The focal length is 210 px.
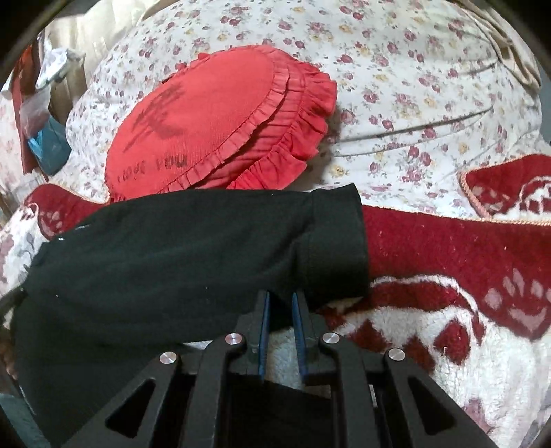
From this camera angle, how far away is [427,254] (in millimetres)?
130

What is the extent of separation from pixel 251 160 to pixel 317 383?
226 millimetres

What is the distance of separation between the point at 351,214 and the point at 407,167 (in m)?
0.250

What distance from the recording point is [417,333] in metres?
0.094

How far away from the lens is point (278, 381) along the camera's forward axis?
0.273 feet

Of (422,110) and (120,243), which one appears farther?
(422,110)

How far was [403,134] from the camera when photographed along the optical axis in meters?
0.278

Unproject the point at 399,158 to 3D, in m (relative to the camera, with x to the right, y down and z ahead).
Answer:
(0.207, -0.146, 0.296)

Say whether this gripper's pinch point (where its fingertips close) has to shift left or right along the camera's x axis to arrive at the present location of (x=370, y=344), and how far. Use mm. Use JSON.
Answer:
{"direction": "right", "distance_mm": 49}

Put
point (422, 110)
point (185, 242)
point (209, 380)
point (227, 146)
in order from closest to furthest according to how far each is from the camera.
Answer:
1. point (209, 380)
2. point (185, 242)
3. point (227, 146)
4. point (422, 110)

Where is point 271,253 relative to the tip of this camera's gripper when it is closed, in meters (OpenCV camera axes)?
(-0.005, -0.031, 0.009)

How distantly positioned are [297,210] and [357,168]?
22.0 cm

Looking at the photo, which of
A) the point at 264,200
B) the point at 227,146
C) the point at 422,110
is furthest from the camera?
the point at 422,110

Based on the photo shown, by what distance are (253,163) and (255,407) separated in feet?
0.762

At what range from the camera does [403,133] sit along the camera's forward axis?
0.278m

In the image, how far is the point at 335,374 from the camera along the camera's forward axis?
6.3cm

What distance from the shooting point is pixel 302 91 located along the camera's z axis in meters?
0.226

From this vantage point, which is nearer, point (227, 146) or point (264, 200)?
point (264, 200)

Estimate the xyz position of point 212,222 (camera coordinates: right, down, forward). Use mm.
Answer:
(-54, -19, 173)

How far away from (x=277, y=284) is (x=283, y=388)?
58 mm

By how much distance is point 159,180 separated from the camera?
0.725 feet

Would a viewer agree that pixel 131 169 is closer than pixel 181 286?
No

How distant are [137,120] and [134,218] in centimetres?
19.2

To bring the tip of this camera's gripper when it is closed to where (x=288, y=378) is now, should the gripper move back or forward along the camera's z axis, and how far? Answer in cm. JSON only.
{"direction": "back", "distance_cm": 4.5}

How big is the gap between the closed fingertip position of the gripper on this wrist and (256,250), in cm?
3.8

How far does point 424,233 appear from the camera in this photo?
148 millimetres

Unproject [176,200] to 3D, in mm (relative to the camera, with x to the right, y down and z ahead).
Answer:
(-102, -45, 195)
